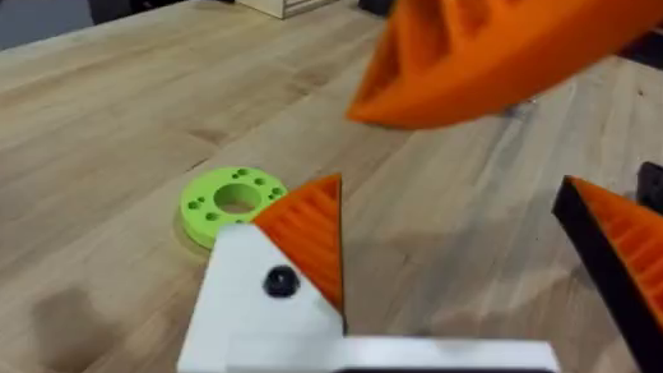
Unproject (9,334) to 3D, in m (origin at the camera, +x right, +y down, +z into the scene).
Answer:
(-0.197, 0.090, 0.290)

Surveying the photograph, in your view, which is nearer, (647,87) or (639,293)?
(639,293)

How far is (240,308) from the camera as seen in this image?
14.0cm

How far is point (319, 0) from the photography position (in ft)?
2.677

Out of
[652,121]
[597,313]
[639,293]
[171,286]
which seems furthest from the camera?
[652,121]

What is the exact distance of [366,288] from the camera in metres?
0.354

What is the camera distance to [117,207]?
1.258 ft

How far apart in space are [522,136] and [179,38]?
0.477 meters

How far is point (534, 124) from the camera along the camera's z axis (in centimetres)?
59.5

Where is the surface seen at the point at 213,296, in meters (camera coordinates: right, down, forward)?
(-0.036, 0.034, 0.144)

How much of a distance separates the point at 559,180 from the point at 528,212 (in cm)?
8.1

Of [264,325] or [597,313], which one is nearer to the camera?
[264,325]

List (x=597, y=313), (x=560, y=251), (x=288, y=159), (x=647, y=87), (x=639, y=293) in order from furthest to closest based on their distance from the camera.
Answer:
(x=647, y=87), (x=288, y=159), (x=560, y=251), (x=597, y=313), (x=639, y=293)

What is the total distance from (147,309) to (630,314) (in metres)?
0.283

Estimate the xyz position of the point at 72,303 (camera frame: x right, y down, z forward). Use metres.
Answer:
(-0.171, 0.077, 0.311)

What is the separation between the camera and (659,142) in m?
0.609

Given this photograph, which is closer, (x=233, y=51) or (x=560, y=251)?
(x=560, y=251)

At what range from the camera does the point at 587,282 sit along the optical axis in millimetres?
391

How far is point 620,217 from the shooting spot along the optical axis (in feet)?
0.472

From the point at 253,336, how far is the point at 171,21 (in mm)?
665

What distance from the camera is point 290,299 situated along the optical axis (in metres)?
0.141

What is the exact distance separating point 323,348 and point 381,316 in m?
0.223

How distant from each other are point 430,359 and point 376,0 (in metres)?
0.801
